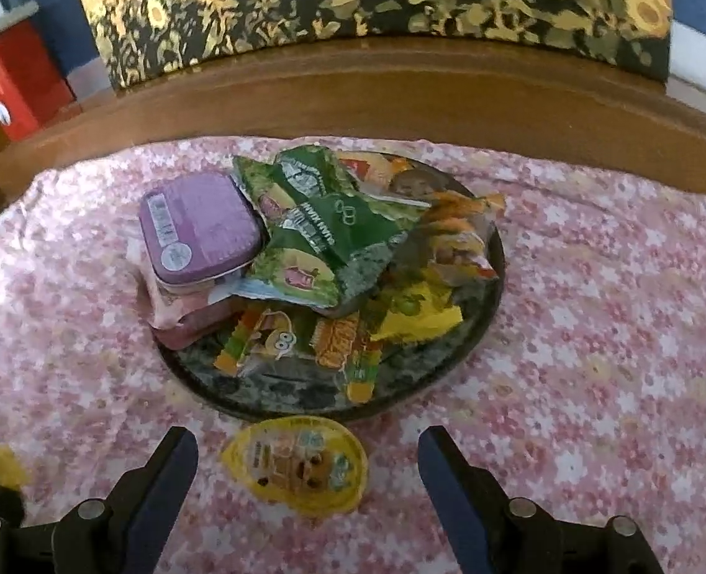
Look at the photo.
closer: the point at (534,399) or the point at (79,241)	the point at (534,399)
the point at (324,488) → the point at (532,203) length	17.5 centimeters
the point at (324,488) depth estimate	11.5 centimeters
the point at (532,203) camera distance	19.1 centimeters
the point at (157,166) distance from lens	29.0 centimeters
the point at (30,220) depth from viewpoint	32.3 centimeters
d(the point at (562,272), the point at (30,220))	50.5 centimeters
